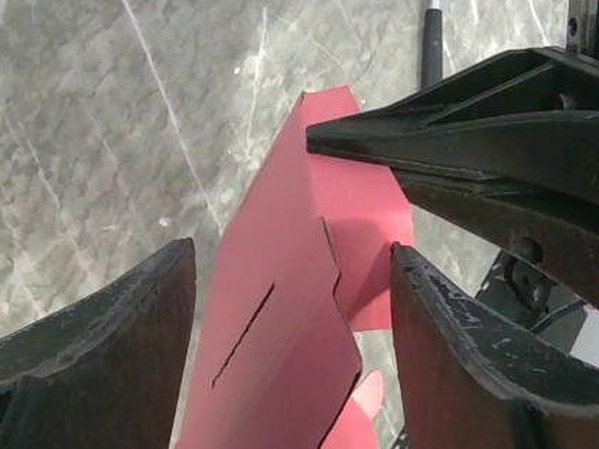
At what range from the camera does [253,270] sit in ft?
0.64

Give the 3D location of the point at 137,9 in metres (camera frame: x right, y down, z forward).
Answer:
(-0.087, -0.116, 0.330)

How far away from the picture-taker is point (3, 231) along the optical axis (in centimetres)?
29.6

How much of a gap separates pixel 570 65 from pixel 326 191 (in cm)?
7.6

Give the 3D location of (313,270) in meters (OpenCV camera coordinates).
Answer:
(0.004, 0.011, 0.148)

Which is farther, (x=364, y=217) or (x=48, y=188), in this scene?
(x=48, y=188)

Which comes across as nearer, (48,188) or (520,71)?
(520,71)

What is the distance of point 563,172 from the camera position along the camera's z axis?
5.69 inches

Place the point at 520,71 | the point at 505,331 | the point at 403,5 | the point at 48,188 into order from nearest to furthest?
the point at 505,331, the point at 520,71, the point at 48,188, the point at 403,5

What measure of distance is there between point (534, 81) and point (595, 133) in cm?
5.0

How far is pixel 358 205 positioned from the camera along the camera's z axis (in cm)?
16.0

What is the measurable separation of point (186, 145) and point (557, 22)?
385mm

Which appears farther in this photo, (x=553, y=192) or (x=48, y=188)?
(x=48, y=188)

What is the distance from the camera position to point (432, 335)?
0.315 ft

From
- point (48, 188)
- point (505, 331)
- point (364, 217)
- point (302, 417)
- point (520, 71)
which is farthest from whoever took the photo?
point (48, 188)

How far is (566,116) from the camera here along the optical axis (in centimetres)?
14.1

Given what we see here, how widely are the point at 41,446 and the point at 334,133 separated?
143mm

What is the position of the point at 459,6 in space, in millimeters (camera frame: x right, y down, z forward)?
(126, -171, 474)

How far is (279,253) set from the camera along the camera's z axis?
6.95 inches

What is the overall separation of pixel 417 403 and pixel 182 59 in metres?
0.28

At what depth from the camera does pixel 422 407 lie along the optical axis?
105 millimetres

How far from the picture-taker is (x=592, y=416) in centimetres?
4.3

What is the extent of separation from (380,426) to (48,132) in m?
0.28
